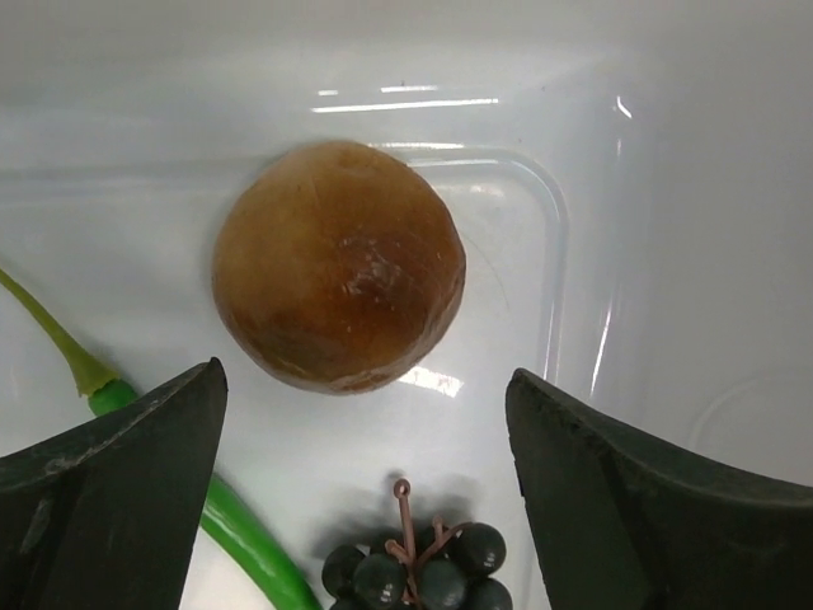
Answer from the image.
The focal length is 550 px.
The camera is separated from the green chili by 0.188 metres.
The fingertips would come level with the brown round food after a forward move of 0.014 metres.
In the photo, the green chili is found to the left of the gripper.
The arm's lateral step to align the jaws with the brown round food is 0.005 metres left.
